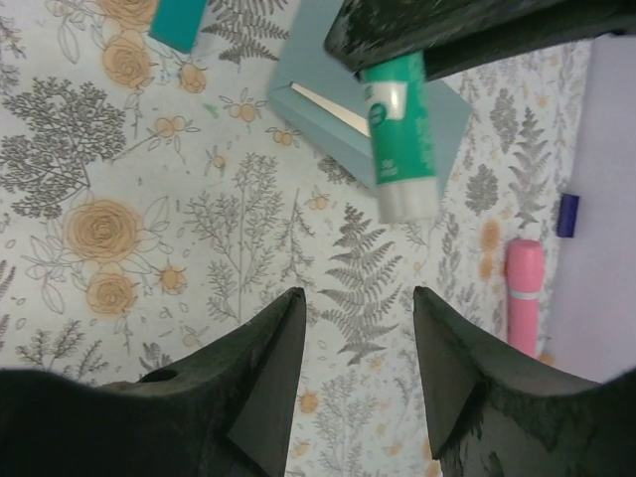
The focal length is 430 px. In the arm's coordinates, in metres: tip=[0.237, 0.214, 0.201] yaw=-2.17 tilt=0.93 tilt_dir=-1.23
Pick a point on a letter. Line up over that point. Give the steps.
Letter: at (330, 105)
Where the gripper would land: (187, 232)
Offset right in the image ≈ 0.122 m
Offset up in the image ≈ 0.095 m
Image right, in the arm's axes = (cos(yaw), sin(yaw)) = (cos(-2.17), sin(-2.17)) = (-0.564, -0.826)
Image up, in the arm's axes = (-sin(yaw), cos(yaw)) = (0.826, -0.564)
Move = offset right × image right + offset up × image up = 0.122 × (-0.564, -0.826) + 0.095 × (0.826, -0.564) = (0.010, -0.154) m
New position = tip + move = (0.237, 0.214) + (0.010, -0.154) = (0.247, 0.060) m
Length of the move = √(0.010² + (-0.154)²) = 0.154 m
Lined up to begin with (within 0.02 m)? 0.154 ≥ 0.02, so no
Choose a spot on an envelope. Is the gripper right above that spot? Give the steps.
Envelope: at (453, 109)
Where the gripper would land: (187, 232)
Offset right in the image ≈ 0.280 m
Offset up in the image ≈ 0.105 m
Image right, in the arm's axes = (cos(yaw), sin(yaw)) = (cos(-2.17), sin(-2.17)) = (-0.564, -0.826)
Image up, in the arm's axes = (-sin(yaw), cos(yaw)) = (0.826, -0.564)
Move = offset right × image right + offset up × image up = 0.280 × (-0.564, -0.826) + 0.105 × (0.826, -0.564) = (-0.071, -0.290) m
New position = tip + move = (0.237, 0.214) + (-0.071, -0.290) = (0.166, -0.076) m
Length of the move = √((-0.071)² + (-0.290)²) = 0.299 m
Lined up (within 0.02 m)? 0.299 ≥ 0.02, so no
